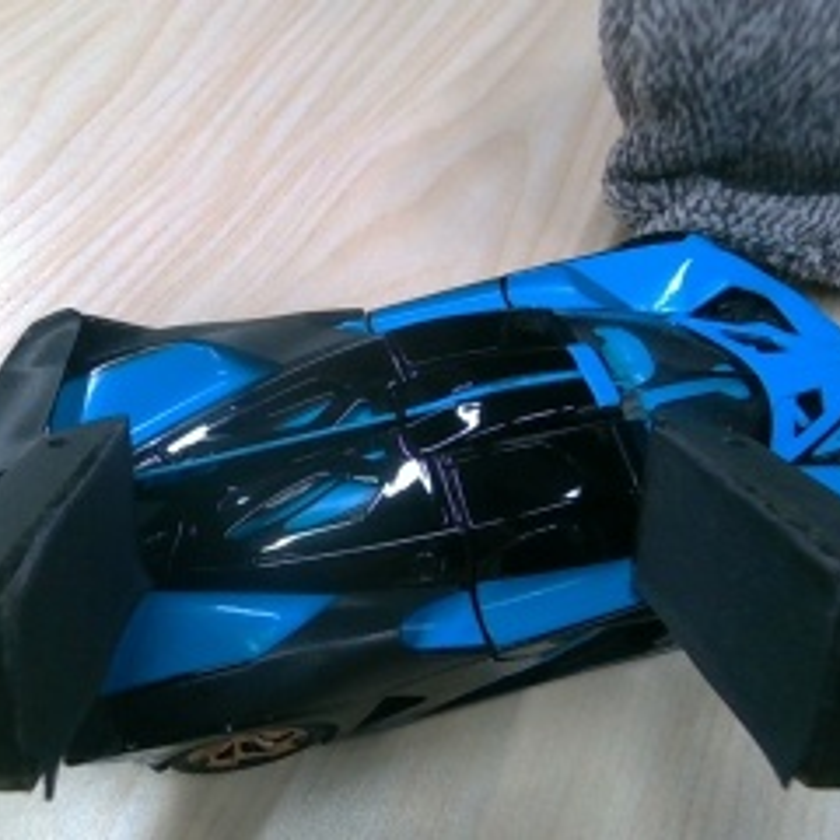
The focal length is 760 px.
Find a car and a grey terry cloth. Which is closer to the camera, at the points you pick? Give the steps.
Car: pixel (390, 453), depth ≈ 10.0 cm
Grey terry cloth: pixel (792, 96), depth ≈ 14.1 cm
Comparison: 10.0 < 14.1
Closer to the camera: car
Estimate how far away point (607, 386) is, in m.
0.10
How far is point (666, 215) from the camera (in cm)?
15.7
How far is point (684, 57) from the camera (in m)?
0.14
